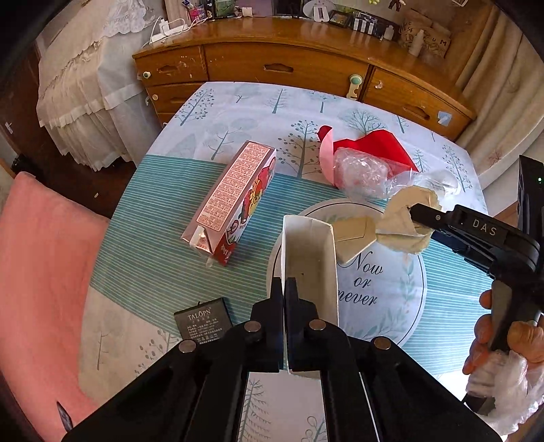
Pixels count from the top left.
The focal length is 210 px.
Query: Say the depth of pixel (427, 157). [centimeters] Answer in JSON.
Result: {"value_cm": 30}
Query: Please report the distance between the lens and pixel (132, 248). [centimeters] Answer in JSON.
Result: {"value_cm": 23}
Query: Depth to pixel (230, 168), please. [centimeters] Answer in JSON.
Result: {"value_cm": 21}
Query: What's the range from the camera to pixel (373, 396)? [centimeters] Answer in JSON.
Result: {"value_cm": 5}
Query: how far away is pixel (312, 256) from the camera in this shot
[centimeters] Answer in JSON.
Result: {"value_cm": 16}
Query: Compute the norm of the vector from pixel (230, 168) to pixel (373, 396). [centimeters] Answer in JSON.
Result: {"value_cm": 22}
